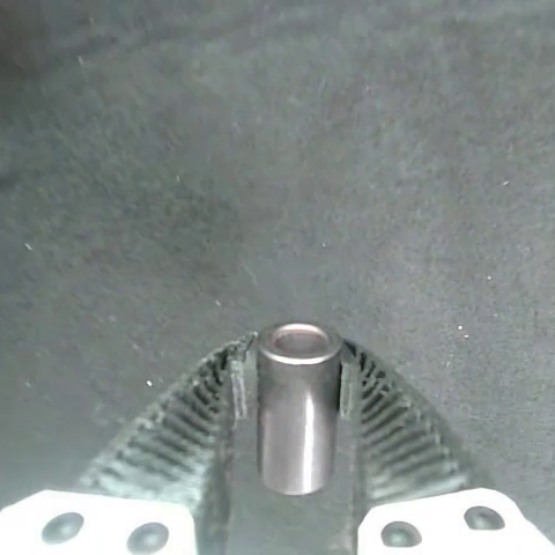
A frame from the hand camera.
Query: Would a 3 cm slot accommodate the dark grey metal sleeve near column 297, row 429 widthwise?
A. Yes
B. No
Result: A
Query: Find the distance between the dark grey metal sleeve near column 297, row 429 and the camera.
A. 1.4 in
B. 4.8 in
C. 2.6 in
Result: B
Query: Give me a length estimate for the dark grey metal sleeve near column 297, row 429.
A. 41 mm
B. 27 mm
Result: A
